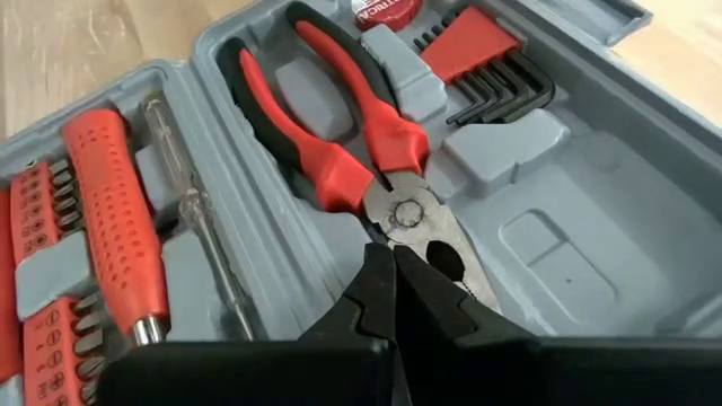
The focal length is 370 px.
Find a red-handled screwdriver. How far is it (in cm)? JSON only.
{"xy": [113, 220], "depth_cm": 12.5}
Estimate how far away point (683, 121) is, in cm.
11.6
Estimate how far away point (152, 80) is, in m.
0.15
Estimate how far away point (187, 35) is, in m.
0.20
